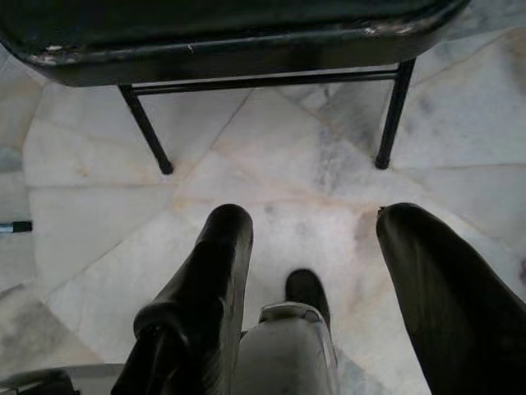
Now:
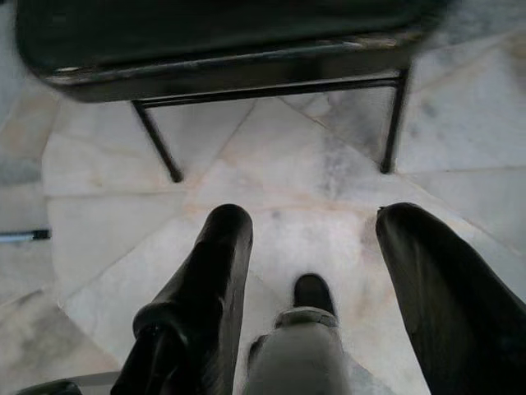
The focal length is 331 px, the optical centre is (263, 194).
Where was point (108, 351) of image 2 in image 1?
[94, 348]
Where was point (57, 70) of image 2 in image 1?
[40, 48]
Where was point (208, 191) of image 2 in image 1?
[199, 183]
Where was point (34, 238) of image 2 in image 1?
[15, 230]
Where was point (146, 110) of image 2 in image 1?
[136, 98]
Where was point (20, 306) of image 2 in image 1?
[1, 301]
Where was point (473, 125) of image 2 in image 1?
[469, 121]
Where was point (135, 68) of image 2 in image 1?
[127, 49]
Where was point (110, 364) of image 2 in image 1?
[96, 360]
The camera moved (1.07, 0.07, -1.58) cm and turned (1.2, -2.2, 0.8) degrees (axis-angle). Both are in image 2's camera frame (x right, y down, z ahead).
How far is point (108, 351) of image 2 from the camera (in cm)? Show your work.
In image 1: (94, 348)
Lens distortion: small
Corrected for the turn = (94, 348) rotated by (-1.2, 2.2, -0.8) degrees = (110, 356)
Disparity in y = 356 − 351 = 5 px, too small to triangulate
Estimated depth ≈ 68.5 cm
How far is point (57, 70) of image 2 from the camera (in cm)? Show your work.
In image 1: (40, 48)
Lens distortion: small
Corrected for the turn = (40, 48) rotated by (-1.2, 2.2, -0.8) degrees = (58, 63)
Disparity in y = 63 − 70 = -7 px, too small to triangulate
Estimated depth ≈ 27.9 cm
